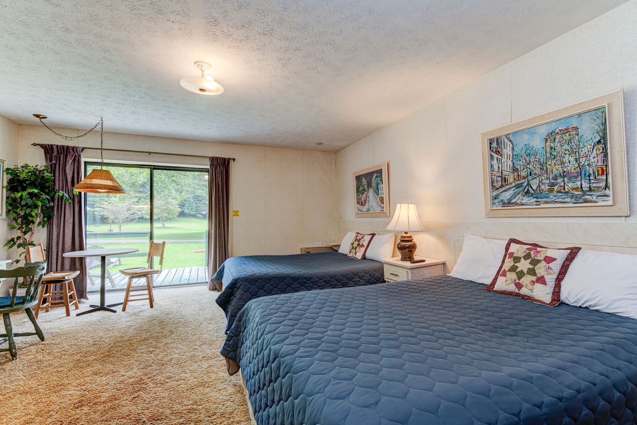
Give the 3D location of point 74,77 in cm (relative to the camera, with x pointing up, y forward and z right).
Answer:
(126, 269, -228)

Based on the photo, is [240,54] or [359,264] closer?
[240,54]

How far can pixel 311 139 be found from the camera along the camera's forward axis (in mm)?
4867

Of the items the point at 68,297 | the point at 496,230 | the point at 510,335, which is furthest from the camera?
the point at 68,297

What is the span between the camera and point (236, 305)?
8.82 feet

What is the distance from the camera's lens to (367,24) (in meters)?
2.01

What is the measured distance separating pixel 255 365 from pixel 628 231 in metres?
2.39

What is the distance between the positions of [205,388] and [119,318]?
2.07m

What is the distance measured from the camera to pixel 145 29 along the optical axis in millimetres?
2020

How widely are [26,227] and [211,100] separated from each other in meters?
3.09

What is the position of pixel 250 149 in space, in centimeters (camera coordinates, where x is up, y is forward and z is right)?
(114, 522, -124)

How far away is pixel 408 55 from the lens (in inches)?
94.3

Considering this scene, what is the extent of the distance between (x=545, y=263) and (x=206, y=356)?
2729 millimetres

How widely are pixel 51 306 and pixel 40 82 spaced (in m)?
2.81

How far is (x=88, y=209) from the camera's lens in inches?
177

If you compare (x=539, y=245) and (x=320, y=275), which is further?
(x=320, y=275)

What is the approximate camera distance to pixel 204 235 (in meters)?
5.16

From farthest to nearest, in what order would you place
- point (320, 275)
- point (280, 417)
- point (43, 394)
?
point (320, 275) > point (43, 394) > point (280, 417)

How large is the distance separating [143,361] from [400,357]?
2304 millimetres

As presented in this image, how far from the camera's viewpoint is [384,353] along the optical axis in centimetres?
121

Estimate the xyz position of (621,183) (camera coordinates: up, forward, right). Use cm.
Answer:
(19, 183, 193)

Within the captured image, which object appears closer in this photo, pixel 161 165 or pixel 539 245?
pixel 539 245

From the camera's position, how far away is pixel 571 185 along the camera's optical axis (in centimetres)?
207
